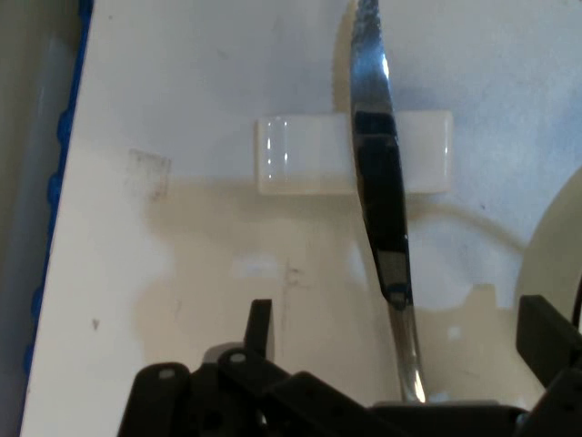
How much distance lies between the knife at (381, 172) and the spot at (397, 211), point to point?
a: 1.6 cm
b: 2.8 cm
a
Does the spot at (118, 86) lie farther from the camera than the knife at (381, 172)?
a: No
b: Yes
b
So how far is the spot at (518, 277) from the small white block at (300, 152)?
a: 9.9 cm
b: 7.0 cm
a
